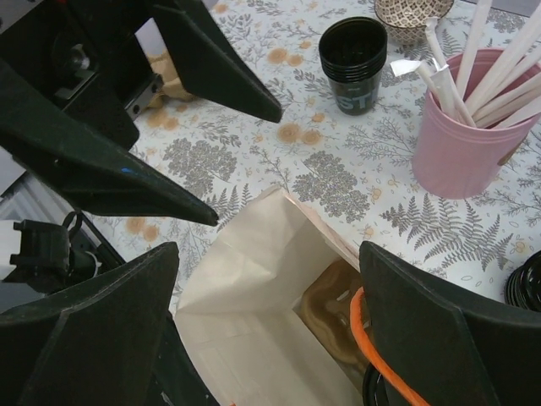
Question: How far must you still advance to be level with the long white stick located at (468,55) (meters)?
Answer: 0.257

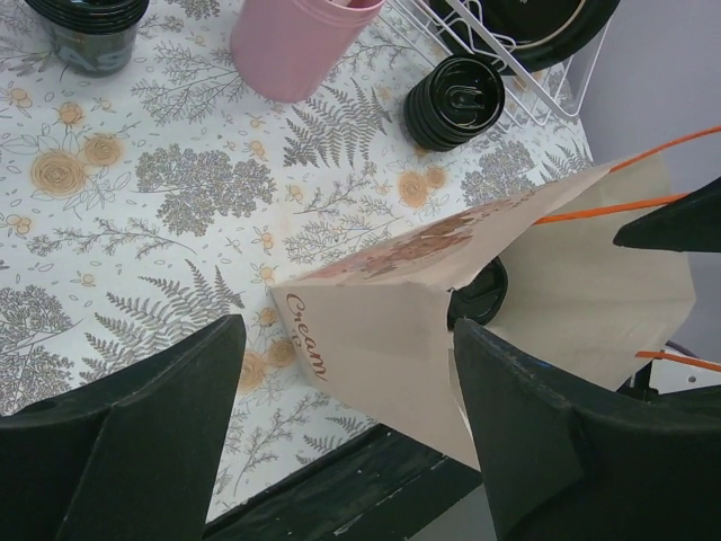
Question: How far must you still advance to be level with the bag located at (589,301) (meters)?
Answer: 0.131

